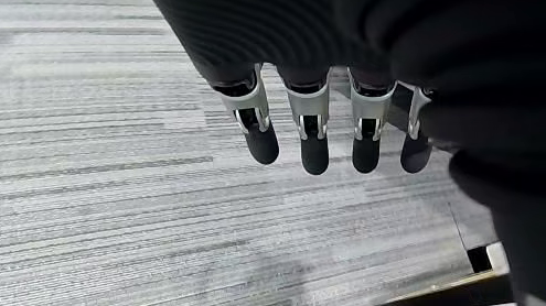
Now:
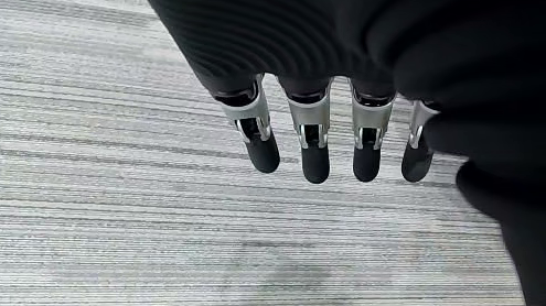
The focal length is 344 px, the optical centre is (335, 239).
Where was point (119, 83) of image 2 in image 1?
out of view
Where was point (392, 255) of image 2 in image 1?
[330, 234]
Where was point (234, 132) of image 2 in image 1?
[135, 140]
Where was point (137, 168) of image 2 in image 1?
[32, 199]
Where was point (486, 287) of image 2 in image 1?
[422, 244]
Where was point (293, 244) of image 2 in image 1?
[226, 244]
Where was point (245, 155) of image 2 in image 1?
[153, 162]
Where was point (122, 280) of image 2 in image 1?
out of view
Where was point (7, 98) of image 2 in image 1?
out of view
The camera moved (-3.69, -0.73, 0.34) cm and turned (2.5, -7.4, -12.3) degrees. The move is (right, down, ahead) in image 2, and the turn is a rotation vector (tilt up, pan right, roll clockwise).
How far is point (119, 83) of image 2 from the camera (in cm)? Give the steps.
Match in image 1: out of view, so can't triangulate
Depth ≈ 61.3 cm
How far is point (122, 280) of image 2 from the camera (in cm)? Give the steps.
Match in image 1: out of view, so can't triangulate
Depth ≈ 54.2 cm
